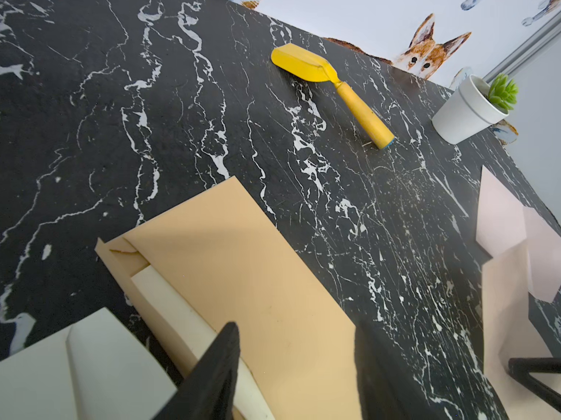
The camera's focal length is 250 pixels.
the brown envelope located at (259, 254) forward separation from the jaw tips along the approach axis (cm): 9.2
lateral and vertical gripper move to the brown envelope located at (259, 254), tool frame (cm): 3.1 left, then 4.0 down
